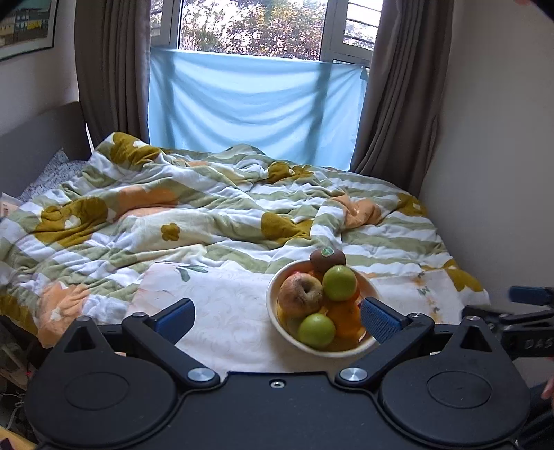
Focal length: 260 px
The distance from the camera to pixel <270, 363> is 33.4 cm.
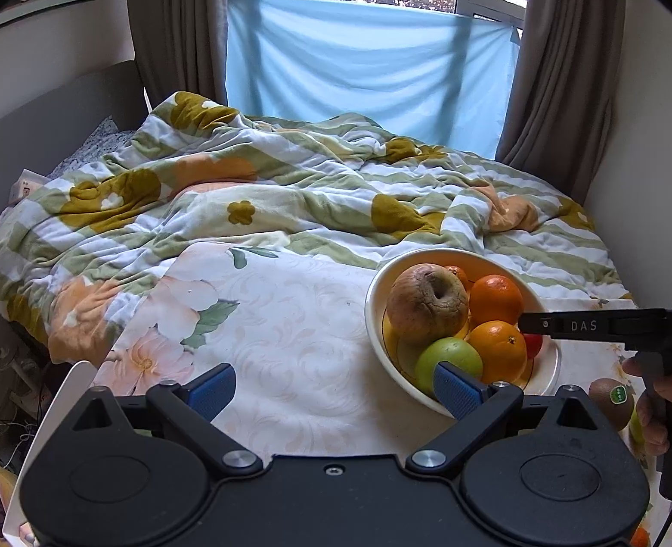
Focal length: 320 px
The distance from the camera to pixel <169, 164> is 76.7 cm.
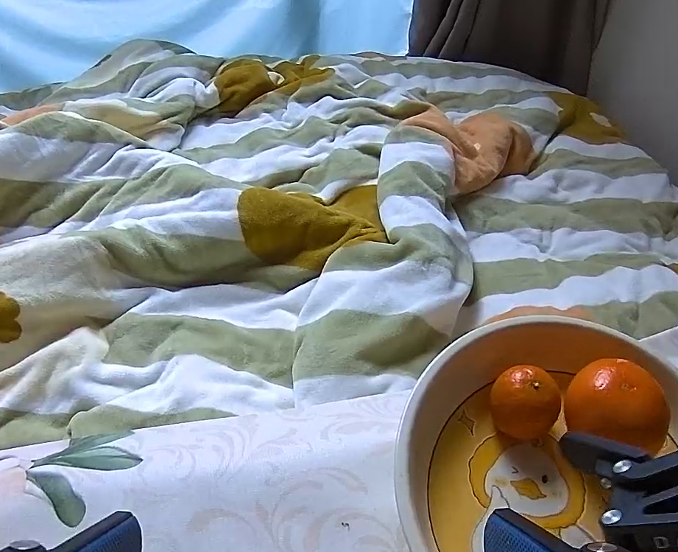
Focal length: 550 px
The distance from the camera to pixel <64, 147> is 68.3 cm.
